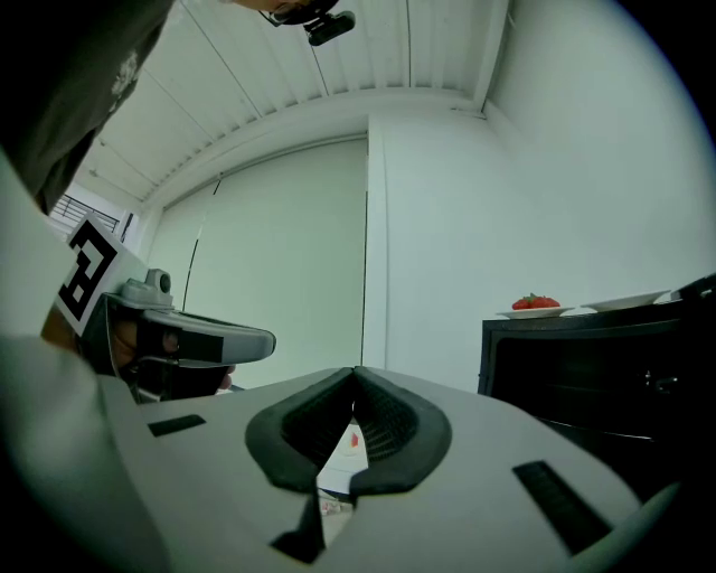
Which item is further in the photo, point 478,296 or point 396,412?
point 478,296

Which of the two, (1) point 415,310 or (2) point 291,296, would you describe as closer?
(1) point 415,310

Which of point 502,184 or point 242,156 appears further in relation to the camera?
point 242,156

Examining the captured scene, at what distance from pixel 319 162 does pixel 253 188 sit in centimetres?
63.8

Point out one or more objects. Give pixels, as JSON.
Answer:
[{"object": "strawberry plate", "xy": [535, 306]}]

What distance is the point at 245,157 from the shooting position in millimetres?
1310

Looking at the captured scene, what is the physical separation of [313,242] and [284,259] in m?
0.22

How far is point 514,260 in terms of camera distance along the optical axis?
2.072 ft

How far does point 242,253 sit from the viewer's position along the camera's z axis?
1.13 metres

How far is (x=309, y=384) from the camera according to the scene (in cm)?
7.8

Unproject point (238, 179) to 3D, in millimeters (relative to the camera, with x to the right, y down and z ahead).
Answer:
(-1186, -1042, 1345)

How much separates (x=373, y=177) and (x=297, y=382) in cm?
101.3

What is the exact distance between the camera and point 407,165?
0.85 meters

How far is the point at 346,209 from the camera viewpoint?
1048mm

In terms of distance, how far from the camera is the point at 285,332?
954mm

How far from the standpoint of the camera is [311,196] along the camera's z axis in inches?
43.95

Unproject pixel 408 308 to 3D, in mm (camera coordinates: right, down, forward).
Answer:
(218, 106, 690)

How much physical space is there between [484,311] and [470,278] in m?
0.16
